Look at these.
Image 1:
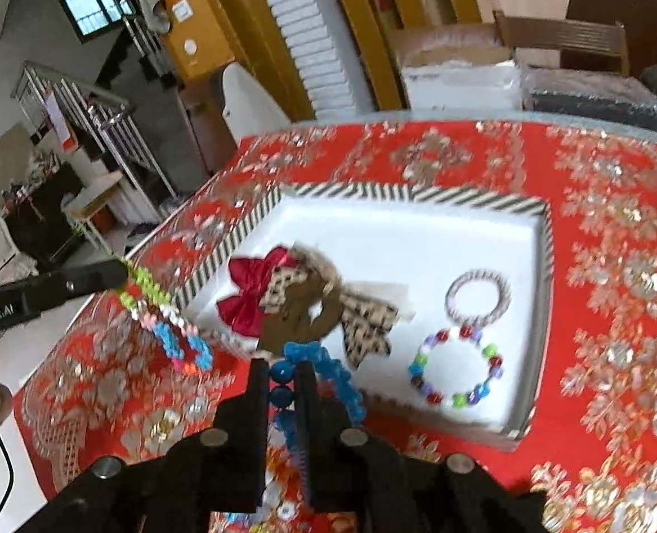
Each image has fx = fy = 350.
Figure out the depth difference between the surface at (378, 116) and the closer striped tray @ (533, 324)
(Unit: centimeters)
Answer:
41.4cm.
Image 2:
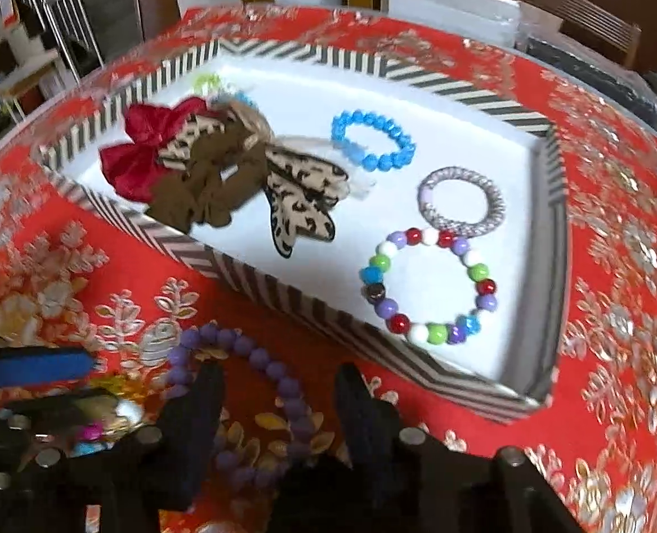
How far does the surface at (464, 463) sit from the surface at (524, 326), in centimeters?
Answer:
10.3cm.
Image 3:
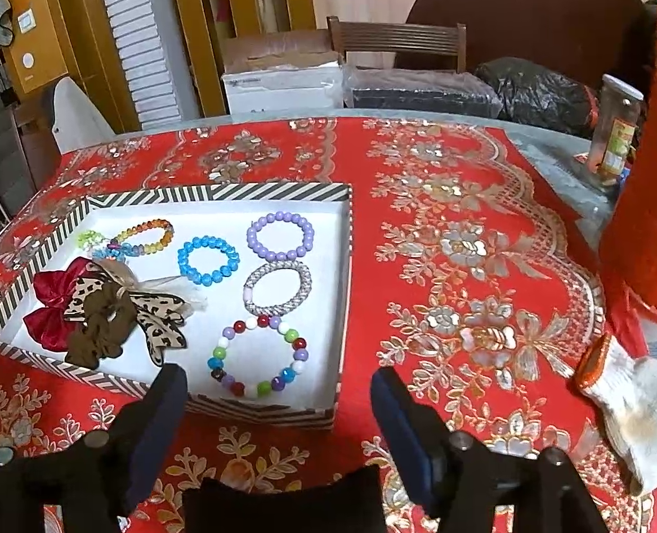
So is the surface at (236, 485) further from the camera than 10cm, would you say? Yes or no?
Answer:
Yes.
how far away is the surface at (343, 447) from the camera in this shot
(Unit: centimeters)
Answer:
18.9cm.
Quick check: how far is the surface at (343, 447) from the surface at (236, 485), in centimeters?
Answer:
6.9cm.
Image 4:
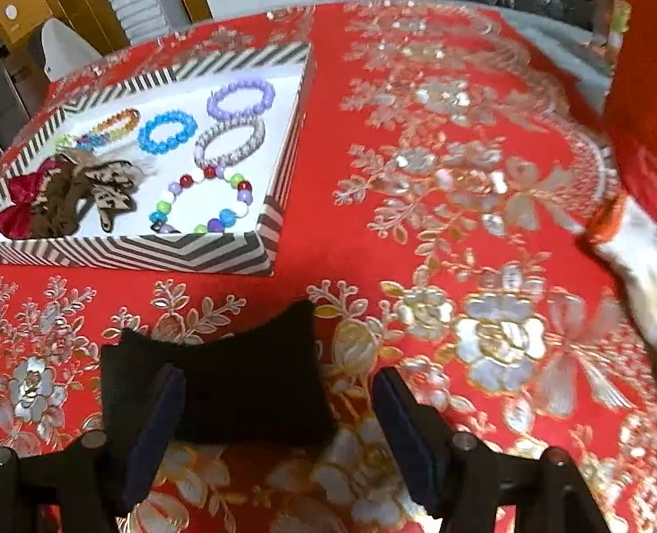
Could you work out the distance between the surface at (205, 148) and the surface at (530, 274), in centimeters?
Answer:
23.9cm.
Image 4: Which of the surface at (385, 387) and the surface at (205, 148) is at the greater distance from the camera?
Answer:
The surface at (205, 148).
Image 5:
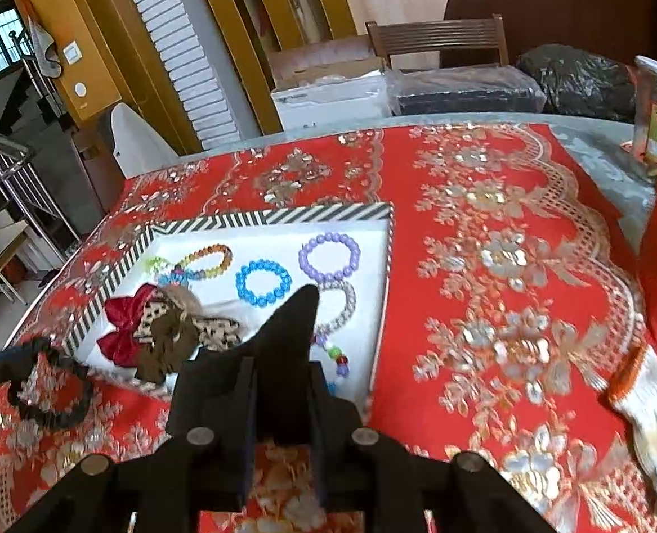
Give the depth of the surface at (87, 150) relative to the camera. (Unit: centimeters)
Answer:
114.4cm.
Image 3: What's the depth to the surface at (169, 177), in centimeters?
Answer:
44.9cm.
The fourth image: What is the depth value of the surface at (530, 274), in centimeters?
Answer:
16.3cm.
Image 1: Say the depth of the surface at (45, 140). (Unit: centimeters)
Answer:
266.7cm.
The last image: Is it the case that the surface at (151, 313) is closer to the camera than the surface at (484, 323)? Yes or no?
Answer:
No.
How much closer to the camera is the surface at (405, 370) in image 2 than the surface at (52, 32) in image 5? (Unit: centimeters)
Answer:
64.8cm.
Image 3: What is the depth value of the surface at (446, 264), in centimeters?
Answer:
30.1cm.
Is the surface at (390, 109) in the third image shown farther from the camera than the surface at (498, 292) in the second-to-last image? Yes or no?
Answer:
Yes.
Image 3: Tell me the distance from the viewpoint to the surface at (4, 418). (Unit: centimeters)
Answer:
17.6cm.
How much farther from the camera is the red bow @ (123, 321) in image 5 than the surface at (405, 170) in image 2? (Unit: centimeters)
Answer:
10.3cm.
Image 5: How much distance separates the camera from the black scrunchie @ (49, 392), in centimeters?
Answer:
29.4cm.
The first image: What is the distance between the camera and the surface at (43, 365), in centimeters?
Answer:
37.4cm.
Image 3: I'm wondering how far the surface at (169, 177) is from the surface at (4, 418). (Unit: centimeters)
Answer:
38.4cm.
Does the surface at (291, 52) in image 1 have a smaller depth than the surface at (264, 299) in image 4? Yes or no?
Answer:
No.
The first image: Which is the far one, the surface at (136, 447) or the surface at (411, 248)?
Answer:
The surface at (411, 248).
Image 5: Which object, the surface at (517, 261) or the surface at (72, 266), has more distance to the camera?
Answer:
The surface at (72, 266).
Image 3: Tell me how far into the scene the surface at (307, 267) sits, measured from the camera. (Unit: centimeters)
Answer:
29.5cm.
